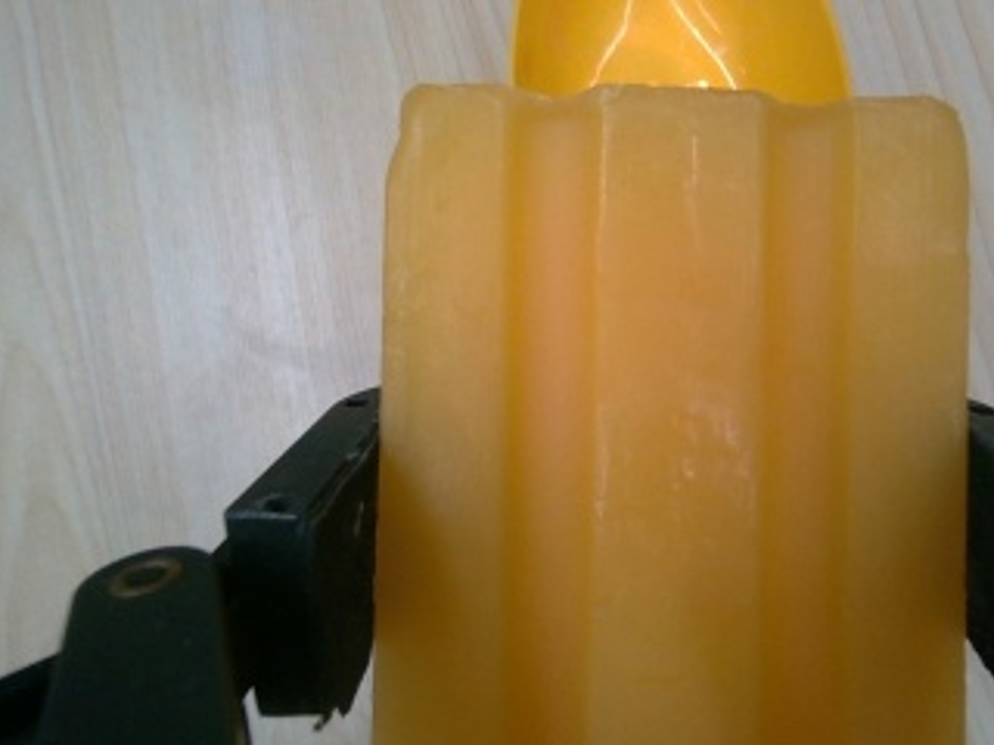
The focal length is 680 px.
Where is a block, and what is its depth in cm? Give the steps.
Location: (672, 386)
Edges: (383, 413), (967, 420)
Span in pixels = sqrt((967 - 383)^2 + (420 - 413)^2) = 584 px
True span ≈ 6.7 cm
Depth = focal length * true span / span in pixels = 680 * 6.7 / 584 = 7.8 cm
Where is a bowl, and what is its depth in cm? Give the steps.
Location: (678, 48)
Edges: (514, 51), (843, 51)
Span in pixels = 843 - 514 = 329 px
True span ≈ 10.6 cm
Depth = focal length * true span / span in pixels = 680 * 10.6 / 329 = 21.9 cm
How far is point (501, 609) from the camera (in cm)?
7.6
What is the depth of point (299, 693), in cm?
6.9
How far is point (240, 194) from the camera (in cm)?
20.3
